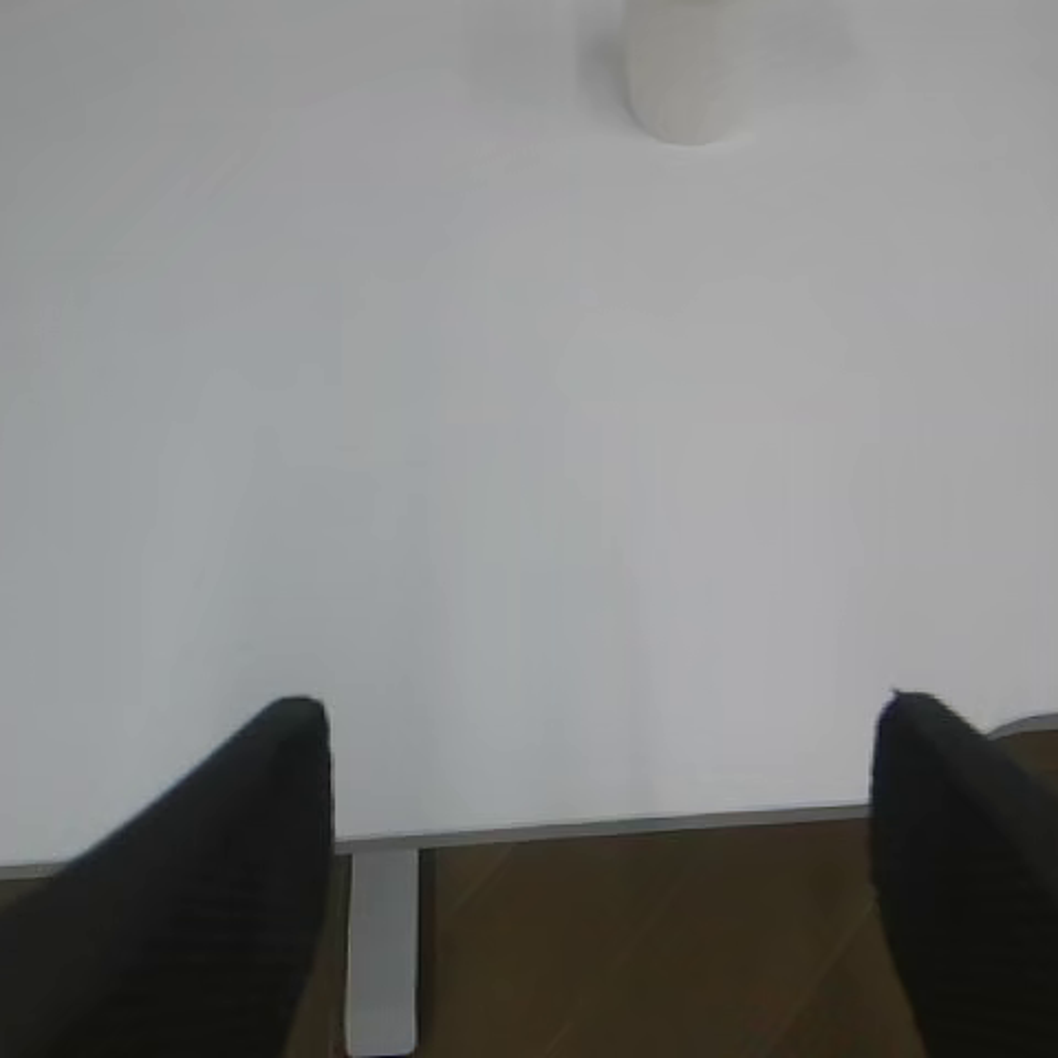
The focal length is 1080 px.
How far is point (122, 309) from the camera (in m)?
0.46
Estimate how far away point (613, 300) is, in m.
0.45
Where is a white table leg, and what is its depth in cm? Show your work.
Location: (382, 953)
Endpoints: (347, 952), (418, 953)
Size in pixels = √((418 - 347)² + (953 - 952)²) = 71 px
True size ≈ 6.6 cm
Distance from the camera = focal length · true size / size in pixels = 1080 · 6.6 / 71 = 100.4 cm
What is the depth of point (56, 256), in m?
0.47
